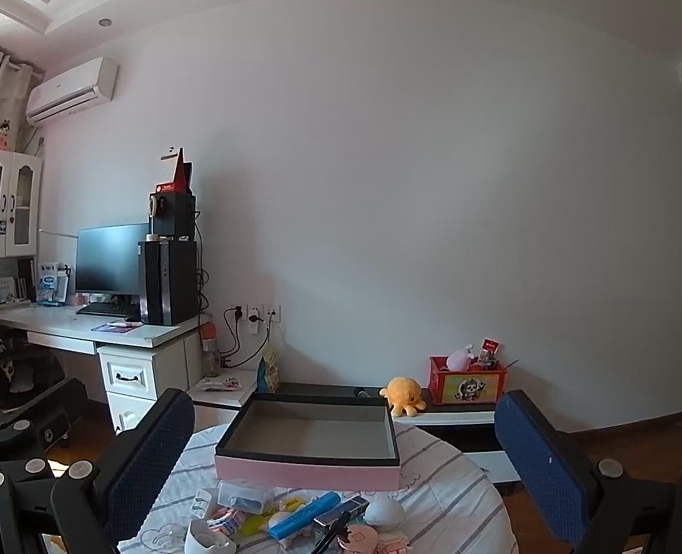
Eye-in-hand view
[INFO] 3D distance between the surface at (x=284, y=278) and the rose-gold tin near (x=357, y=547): 57.6 in.
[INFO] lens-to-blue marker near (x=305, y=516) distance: 14.0 in.
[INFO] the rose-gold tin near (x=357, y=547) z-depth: 11.8 in.
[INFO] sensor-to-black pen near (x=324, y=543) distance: 12.5 in.
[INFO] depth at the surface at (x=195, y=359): 61.0 in.
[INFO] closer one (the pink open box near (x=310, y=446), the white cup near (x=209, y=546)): The white cup.
